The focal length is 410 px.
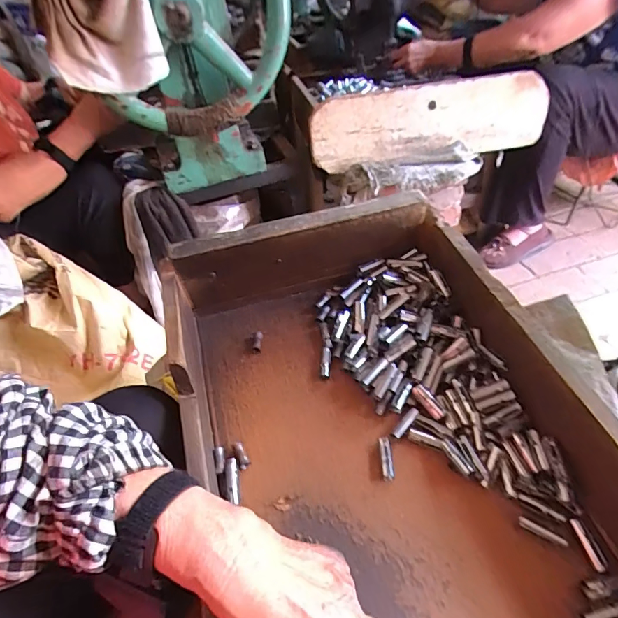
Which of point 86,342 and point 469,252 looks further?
point 86,342

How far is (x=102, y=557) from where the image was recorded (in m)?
0.268

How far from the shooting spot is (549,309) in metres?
0.479

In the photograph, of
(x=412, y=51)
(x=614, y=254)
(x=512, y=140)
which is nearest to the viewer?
(x=512, y=140)

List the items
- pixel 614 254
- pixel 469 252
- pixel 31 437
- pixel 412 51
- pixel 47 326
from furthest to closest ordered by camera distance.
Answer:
pixel 614 254 → pixel 412 51 → pixel 47 326 → pixel 469 252 → pixel 31 437

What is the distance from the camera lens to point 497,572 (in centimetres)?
33.1

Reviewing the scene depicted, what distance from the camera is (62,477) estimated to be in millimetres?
280

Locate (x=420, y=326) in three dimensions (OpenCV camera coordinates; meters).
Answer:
(0.119, 0.019, 0.440)

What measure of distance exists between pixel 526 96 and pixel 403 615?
937mm

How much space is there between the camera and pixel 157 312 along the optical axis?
95.8 cm

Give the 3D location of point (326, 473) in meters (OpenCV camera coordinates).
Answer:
(0.017, 0.155, 0.388)

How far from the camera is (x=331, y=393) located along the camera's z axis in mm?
445

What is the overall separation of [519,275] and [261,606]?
1144 mm

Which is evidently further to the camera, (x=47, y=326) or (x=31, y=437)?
(x=47, y=326)

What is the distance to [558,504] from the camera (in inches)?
13.82

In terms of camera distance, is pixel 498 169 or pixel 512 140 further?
pixel 498 169

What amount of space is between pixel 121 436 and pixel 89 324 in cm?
42.8

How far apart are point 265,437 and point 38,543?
0.649 ft

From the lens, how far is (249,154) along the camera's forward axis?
83.1 centimetres

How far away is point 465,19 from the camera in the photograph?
218.9 centimetres

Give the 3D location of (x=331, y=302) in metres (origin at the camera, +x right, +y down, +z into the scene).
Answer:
(0.028, -0.008, 0.514)

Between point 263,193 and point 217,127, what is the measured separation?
0.290 meters

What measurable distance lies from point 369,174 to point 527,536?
71.0 cm
